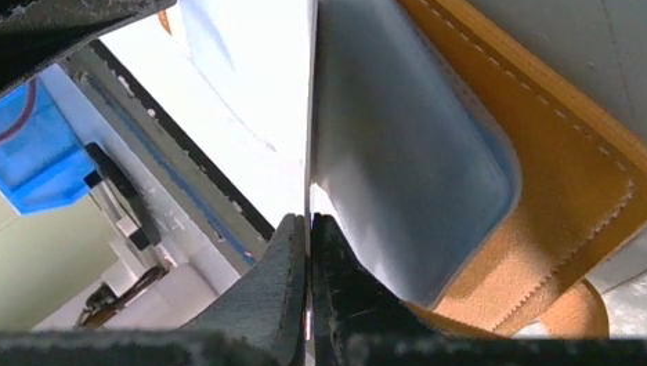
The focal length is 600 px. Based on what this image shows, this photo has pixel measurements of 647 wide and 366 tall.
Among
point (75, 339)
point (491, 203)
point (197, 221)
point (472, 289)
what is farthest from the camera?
point (197, 221)

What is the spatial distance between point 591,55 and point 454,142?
0.091 ft

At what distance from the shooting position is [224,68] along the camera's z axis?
0.562ft

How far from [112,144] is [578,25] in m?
0.50

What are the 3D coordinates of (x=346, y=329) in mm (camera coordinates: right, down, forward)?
(3, 19, 79)

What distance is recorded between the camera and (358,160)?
0.446ft

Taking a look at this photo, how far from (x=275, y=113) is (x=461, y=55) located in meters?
0.07

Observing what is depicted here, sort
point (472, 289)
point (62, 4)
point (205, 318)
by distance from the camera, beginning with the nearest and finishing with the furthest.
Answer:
1. point (205, 318)
2. point (472, 289)
3. point (62, 4)

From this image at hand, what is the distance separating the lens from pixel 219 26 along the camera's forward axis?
157mm

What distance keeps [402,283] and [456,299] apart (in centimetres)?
1.3

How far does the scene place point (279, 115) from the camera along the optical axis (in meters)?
0.16

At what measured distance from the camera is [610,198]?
0.10 metres

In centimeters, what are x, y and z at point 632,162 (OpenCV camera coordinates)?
(4.7, -0.3, 9.2)

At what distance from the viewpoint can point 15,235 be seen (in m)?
1.69

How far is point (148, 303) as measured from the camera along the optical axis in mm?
641

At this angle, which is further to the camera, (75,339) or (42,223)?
(42,223)

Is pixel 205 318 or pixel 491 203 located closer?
pixel 205 318

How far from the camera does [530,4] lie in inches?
3.51

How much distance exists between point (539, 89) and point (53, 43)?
13.6cm

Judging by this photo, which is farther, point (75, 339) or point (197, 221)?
point (197, 221)

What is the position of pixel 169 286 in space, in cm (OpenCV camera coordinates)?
(-16.7, 11.2, 64.7)

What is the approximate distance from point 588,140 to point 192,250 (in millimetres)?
501

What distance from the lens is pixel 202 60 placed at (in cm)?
18.4
